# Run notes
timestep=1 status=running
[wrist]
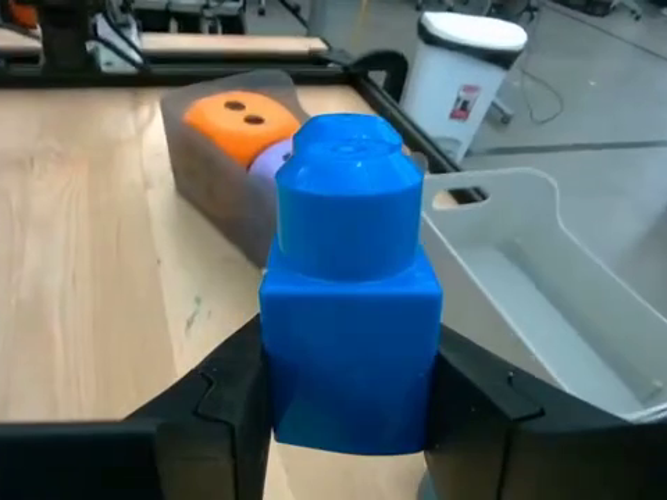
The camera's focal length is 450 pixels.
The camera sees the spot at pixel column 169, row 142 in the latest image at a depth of 36.3 cm.
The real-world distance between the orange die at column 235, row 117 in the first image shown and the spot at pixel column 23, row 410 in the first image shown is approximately 24.1 cm.
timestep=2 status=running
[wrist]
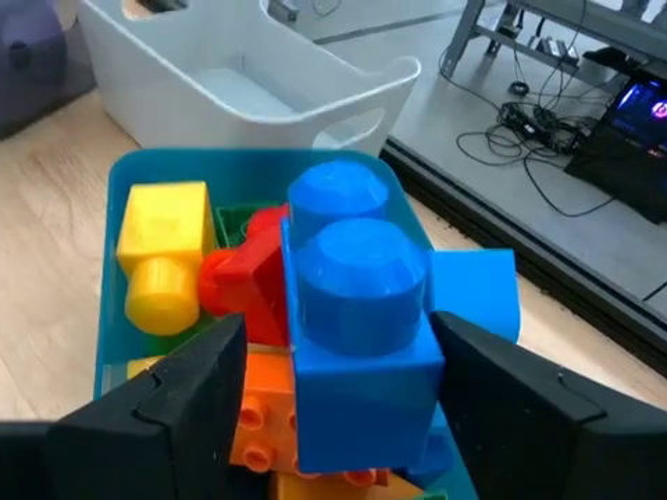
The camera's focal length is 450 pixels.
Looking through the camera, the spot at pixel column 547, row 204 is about 190.2 cm away.
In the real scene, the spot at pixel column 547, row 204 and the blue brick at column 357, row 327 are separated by 201.6 cm, point to point.
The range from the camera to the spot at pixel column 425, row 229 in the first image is 30.3 cm.
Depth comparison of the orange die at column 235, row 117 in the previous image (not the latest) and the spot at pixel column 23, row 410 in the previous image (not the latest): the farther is the orange die at column 235, row 117 in the previous image (not the latest).
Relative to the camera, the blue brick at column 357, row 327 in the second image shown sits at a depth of 8.6 cm.
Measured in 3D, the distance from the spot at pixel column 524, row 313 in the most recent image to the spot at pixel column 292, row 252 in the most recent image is 19.0 cm.
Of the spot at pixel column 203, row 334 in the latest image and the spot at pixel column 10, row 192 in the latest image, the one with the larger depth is the spot at pixel column 10, row 192 in the latest image.
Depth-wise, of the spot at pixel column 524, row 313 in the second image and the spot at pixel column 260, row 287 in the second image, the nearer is the spot at pixel column 260, row 287 in the second image.
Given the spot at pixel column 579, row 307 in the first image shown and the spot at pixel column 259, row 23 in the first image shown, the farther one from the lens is the spot at pixel column 259, row 23 in the first image shown.
